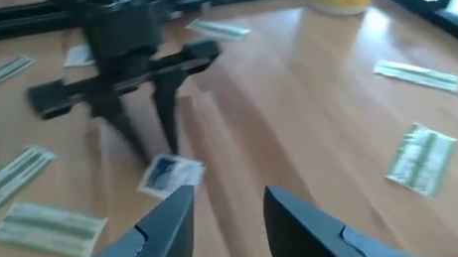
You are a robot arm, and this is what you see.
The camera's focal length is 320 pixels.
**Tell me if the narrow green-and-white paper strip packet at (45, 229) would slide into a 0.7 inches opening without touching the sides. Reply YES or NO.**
NO

